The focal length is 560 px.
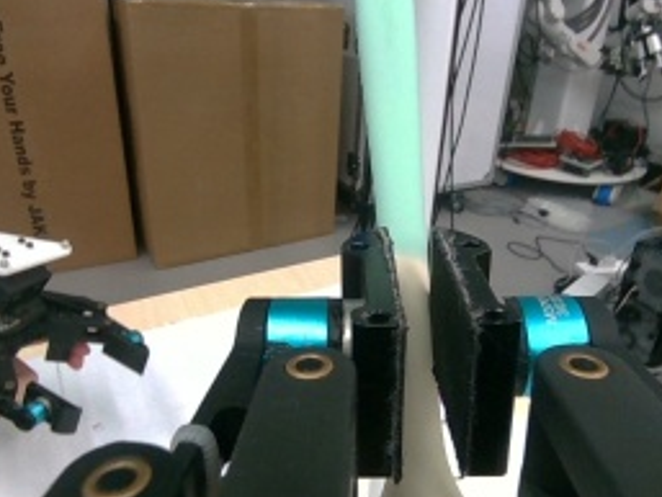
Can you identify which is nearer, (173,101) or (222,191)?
(173,101)

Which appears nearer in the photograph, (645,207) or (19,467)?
(19,467)

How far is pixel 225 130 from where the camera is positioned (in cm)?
191.7

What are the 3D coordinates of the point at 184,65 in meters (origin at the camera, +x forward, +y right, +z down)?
(1.770, -0.455, -0.570)

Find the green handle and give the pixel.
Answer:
[387, 91]

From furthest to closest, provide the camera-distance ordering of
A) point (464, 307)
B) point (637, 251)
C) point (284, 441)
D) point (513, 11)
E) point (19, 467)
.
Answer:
point (513, 11)
point (637, 251)
point (19, 467)
point (464, 307)
point (284, 441)

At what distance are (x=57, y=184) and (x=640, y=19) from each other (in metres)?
2.667

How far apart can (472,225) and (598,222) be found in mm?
641

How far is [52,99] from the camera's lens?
1.748 metres

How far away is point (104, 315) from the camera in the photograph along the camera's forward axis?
18.43 inches

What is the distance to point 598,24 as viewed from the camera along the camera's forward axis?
8.503 ft

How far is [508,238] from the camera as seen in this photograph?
246.7cm

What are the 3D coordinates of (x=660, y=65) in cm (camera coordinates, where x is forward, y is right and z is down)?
(272.6, 164.5, -91.2)

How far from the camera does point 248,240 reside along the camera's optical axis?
2164 mm

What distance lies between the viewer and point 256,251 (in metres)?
2.207

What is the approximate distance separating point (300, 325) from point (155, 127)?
1850 millimetres

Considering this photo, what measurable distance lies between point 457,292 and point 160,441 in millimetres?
478

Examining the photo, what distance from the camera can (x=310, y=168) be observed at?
2149mm
